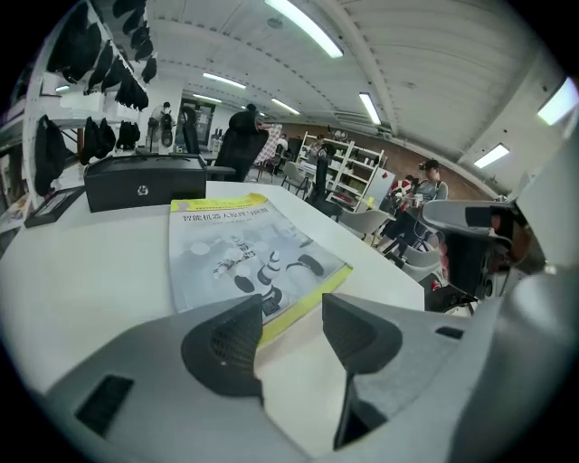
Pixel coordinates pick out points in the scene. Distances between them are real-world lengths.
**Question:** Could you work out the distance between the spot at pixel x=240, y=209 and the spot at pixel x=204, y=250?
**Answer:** 11 centimeters

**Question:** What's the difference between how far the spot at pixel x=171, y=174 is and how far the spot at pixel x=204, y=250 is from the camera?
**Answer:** 4 centimeters

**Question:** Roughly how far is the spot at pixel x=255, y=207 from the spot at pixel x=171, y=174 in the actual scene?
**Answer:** 17 centimeters

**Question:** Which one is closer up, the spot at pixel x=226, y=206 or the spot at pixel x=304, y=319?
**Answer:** The spot at pixel x=304, y=319

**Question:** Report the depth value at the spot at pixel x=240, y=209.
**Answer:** 23 centimeters

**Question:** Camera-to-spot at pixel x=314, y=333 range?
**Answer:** 12 centimeters

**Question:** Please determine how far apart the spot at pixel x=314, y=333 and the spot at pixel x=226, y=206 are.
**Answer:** 23 centimeters

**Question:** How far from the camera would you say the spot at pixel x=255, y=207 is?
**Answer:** 25 centimeters

